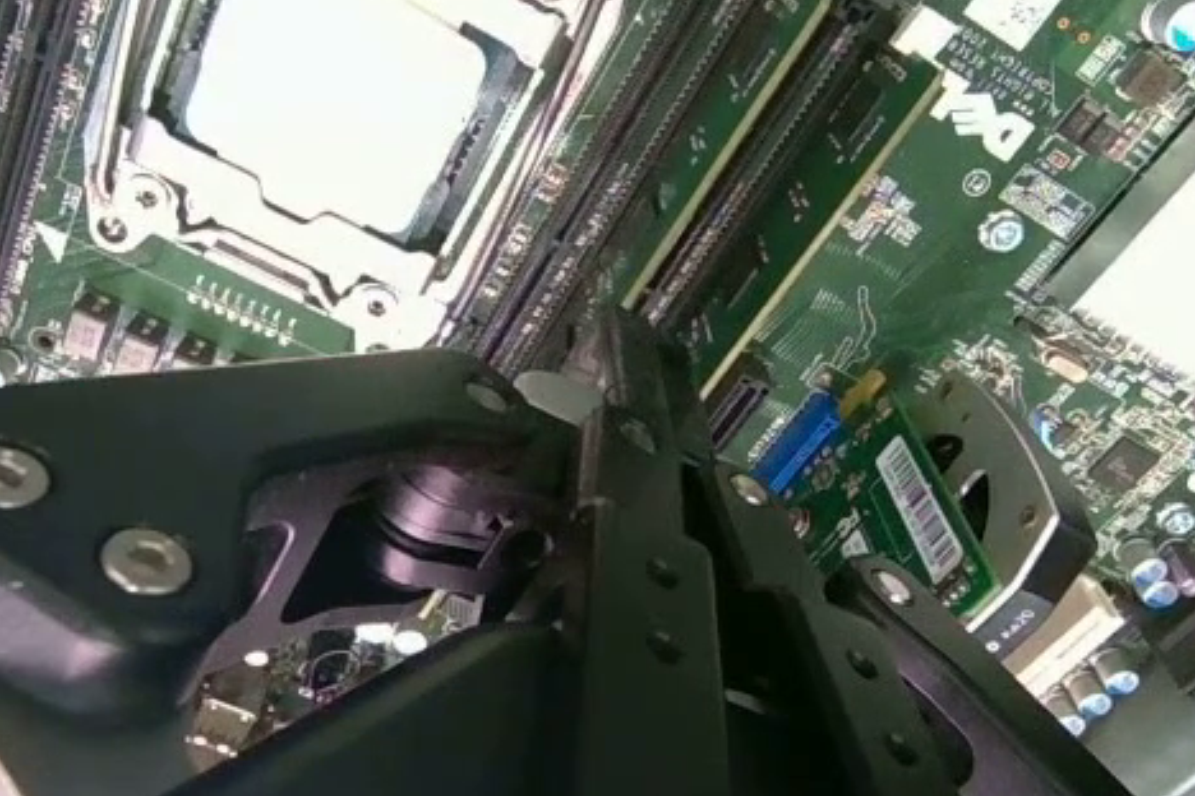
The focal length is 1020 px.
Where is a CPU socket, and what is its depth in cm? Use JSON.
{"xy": [363, 34], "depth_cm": 16.7}
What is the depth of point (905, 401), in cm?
20.3
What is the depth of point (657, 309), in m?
0.199
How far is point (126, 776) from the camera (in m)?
0.068
